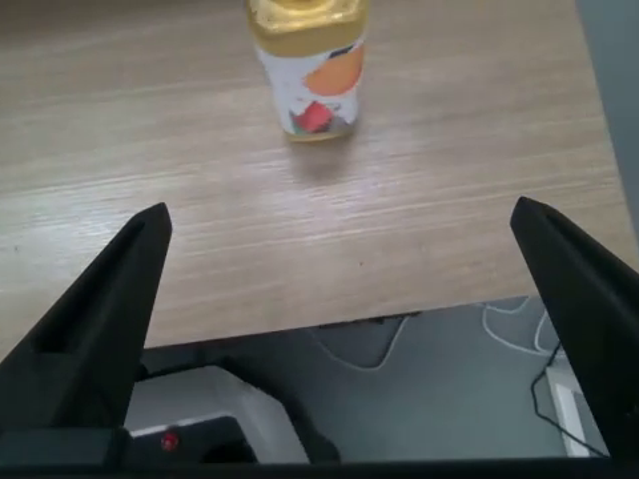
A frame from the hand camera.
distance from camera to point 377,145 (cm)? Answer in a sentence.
Seen from the camera, point 377,145 lies at a depth of 34.6 centimeters.
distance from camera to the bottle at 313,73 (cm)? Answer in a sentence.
Seen from the camera, the bottle at 313,73 lies at a depth of 24.0 centimeters.
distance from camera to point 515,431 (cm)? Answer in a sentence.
Seen from the camera, point 515,431 lies at a depth of 102.4 centimeters.
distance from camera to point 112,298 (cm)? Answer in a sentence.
Seen from the camera, point 112,298 lies at a depth of 8.5 centimeters.
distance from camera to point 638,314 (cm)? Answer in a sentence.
Seen from the camera, point 638,314 lies at a depth of 8.3 centimeters.
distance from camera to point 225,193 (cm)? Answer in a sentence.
Seen from the camera, point 225,193 lies at a depth of 34.3 centimeters.
